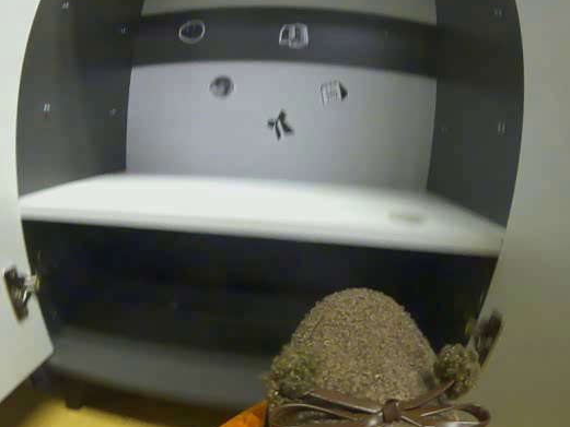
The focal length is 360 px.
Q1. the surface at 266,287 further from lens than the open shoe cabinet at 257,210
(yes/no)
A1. Yes

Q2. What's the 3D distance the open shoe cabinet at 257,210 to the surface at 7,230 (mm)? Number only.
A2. 260

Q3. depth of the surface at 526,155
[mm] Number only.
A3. 240

